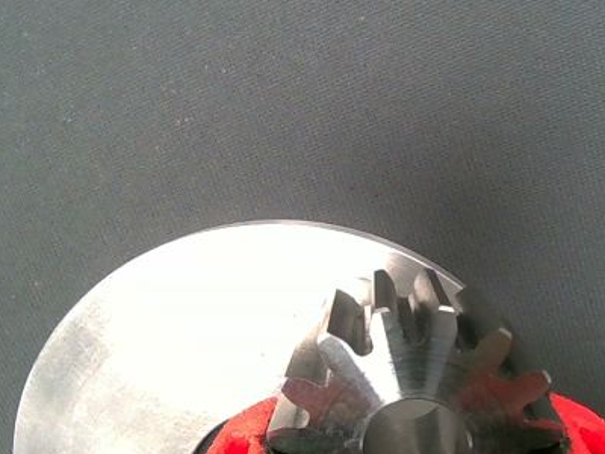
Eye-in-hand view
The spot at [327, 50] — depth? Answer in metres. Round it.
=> 0.13 m
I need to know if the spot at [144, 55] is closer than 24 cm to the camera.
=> yes
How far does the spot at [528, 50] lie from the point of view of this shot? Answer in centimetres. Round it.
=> 12 cm
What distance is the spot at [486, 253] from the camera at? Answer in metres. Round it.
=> 0.13 m
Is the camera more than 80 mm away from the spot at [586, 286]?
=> yes
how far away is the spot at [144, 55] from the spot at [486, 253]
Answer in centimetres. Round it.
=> 9 cm
